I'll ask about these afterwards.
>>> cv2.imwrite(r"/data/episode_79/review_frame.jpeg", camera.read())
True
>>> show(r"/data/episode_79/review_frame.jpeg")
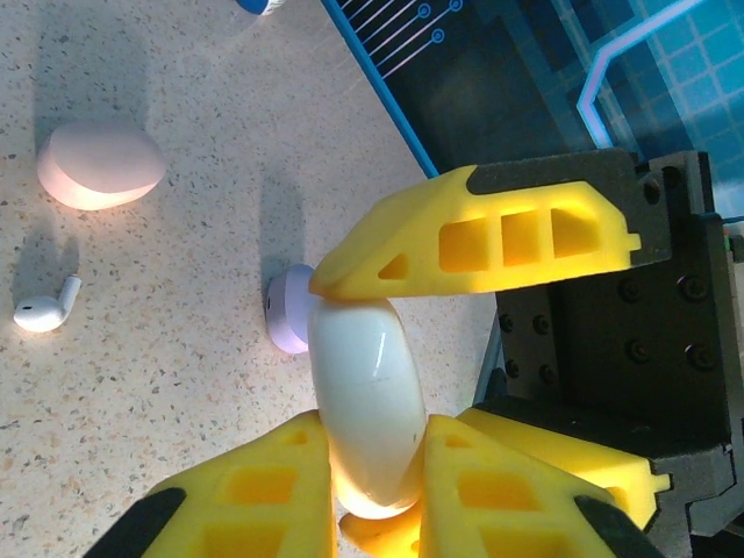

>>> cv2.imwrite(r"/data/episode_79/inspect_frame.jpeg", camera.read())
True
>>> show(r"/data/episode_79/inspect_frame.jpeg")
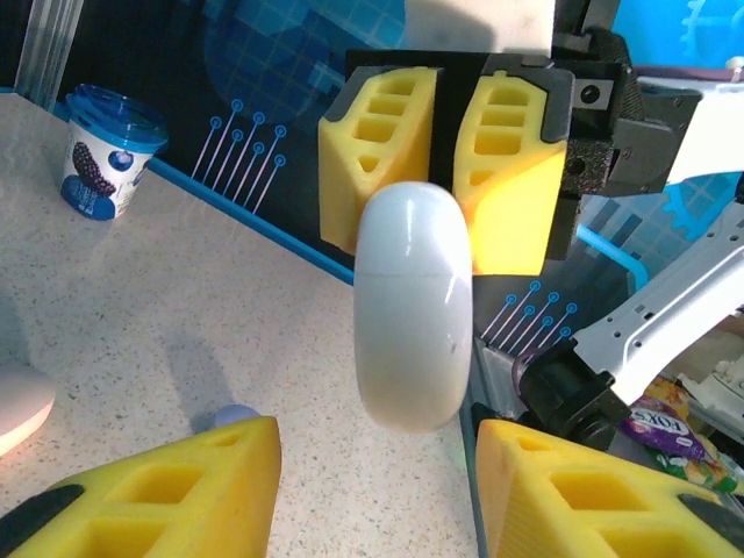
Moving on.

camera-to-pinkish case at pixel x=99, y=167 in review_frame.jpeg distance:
21.7 centimetres
